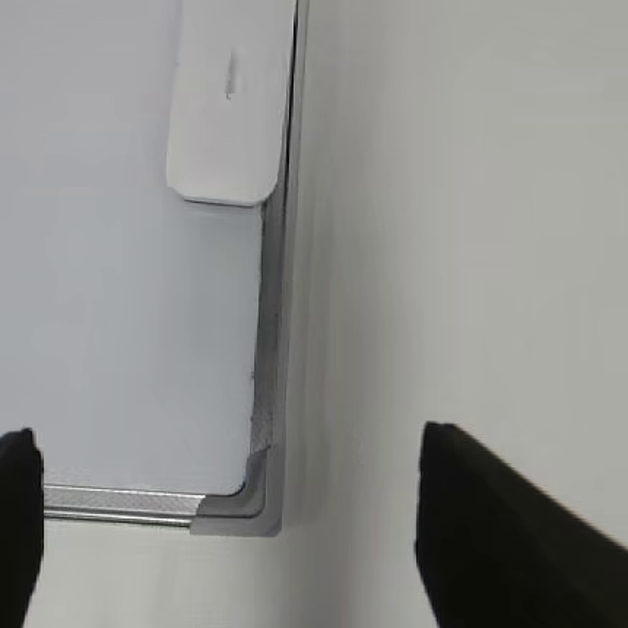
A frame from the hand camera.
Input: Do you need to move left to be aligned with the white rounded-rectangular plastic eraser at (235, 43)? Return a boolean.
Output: False
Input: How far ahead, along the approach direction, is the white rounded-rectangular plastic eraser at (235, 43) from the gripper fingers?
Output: Still 35.0 centimeters.
